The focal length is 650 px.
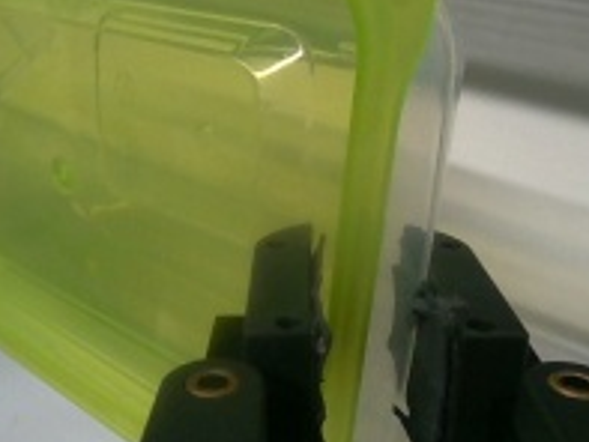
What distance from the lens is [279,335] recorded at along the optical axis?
7.4cm

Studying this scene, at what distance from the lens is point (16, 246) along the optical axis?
17.8 centimetres

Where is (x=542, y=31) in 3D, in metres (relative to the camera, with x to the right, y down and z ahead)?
(0.098, -0.075, 0.260)

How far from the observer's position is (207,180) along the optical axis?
15.2 centimetres

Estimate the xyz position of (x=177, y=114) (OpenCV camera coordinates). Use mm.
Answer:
(-27, -25, 155)

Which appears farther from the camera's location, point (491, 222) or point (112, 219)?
point (491, 222)

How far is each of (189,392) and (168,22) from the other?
10.2 cm

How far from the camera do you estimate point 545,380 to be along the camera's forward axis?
7.0cm

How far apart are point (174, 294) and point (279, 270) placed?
0.08 m

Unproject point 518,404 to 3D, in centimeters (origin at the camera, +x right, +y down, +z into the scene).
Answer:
(2.5, 2.1, 7.2)

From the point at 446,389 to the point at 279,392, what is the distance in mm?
20

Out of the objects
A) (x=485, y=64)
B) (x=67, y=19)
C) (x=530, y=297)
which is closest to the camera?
(x=67, y=19)

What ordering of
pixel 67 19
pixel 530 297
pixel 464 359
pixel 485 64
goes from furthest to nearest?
pixel 485 64 > pixel 530 297 > pixel 67 19 > pixel 464 359

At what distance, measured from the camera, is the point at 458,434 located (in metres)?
0.08

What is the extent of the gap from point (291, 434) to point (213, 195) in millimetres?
84

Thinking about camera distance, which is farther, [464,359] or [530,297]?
[530,297]

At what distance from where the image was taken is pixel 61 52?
6.47 inches

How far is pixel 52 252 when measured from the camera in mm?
174

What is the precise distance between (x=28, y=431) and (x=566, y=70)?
0.23 meters

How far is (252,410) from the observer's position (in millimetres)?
64

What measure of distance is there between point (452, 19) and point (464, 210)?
100 millimetres

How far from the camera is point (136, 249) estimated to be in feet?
0.54

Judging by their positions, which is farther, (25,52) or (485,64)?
(485,64)
